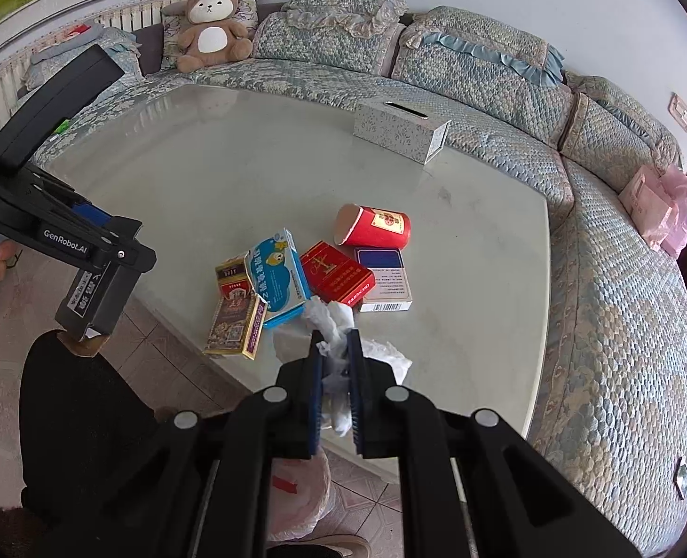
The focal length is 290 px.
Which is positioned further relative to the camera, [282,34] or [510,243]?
[282,34]

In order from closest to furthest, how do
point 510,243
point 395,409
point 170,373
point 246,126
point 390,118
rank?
point 395,409 → point 510,243 → point 390,118 → point 246,126 → point 170,373

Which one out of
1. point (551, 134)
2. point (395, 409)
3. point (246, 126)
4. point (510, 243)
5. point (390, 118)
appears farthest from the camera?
point (551, 134)

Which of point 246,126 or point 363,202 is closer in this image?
point 363,202

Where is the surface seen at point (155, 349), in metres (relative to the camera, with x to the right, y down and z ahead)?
(-0.559, 0.218, 0.716)

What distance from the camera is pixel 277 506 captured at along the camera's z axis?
0.441 metres

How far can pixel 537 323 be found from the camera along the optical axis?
35.2cm

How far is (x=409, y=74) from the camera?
114.5cm

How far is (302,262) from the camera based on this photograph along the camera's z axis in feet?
1.129

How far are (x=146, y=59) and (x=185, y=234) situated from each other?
6.610 ft

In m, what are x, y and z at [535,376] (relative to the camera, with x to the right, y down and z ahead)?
(0.252, 0.130, 0.302)

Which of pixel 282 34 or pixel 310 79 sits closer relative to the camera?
pixel 310 79

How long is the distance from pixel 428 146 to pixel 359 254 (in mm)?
324

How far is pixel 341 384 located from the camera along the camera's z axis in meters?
0.107

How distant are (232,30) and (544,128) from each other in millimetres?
1881

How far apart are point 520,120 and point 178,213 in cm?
140.6

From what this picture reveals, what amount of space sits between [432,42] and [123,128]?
1.386 metres

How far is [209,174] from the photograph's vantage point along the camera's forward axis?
0.478 meters

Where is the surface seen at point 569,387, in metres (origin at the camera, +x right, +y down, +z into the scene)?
(0.428, 0.209, 0.393)

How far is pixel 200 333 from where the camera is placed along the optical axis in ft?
0.991

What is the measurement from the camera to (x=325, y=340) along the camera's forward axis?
116mm

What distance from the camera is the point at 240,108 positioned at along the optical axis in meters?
0.677

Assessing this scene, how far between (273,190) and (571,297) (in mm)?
710
